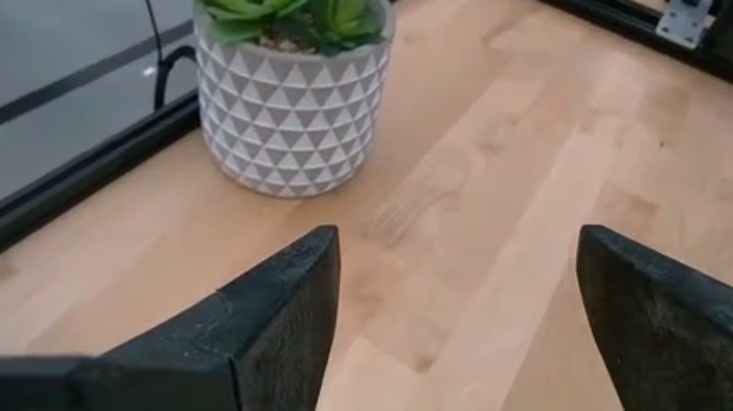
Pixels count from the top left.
Tell me the sideways offset of the potted plant relative to the end effector. I need it in inches. Return JSON. Positive means right. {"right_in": -3.2}
To get the potted plant straight ahead of the gripper, up or down in its camera view? Return JSON. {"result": "up"}
Forward gap along the gripper's pointing direction between gripper tips and the potted plant (inches)? Return JSON. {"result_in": 9.0}
